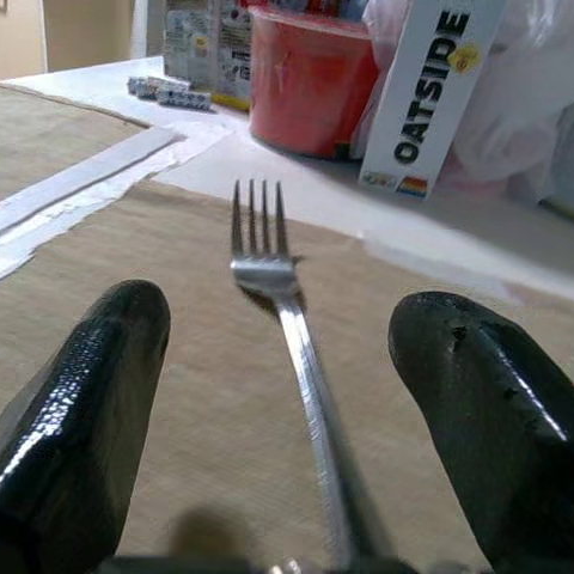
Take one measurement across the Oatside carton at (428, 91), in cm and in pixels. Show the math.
True size ≈ 4.6 cm
Edge pixels: (387, 77), (467, 104)
Size in the image = √((467 - 387)² + (104 - 77)²) = 84 px
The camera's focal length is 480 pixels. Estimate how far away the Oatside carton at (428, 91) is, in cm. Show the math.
Distance from the camera = focal length · true size / size in the image = 480 · 4.6 / 84 = 26.3 cm
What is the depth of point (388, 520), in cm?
10.9
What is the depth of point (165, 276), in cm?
18.2
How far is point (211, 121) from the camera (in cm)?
38.8
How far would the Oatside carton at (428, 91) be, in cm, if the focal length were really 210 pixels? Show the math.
Distance from the camera = focal length · true size / size in the image = 210 · 4.6 / 84 = 11.5 cm
